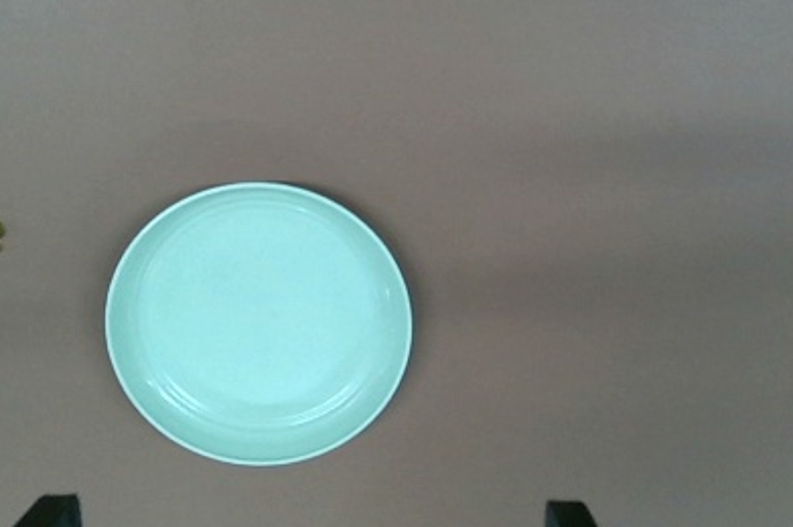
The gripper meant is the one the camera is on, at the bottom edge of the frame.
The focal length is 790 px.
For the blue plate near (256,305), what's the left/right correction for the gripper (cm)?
left 6.3
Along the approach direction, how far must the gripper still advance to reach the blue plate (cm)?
36.3
